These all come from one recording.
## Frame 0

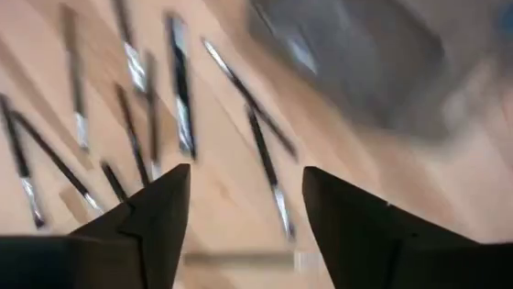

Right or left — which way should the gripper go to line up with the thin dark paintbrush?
left
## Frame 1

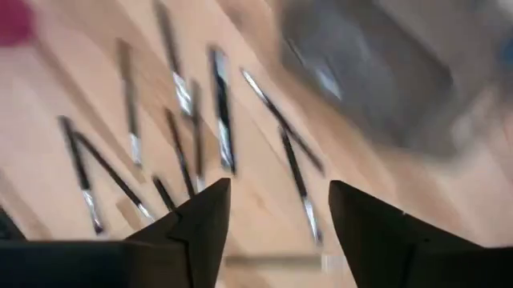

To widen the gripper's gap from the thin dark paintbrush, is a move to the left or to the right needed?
right
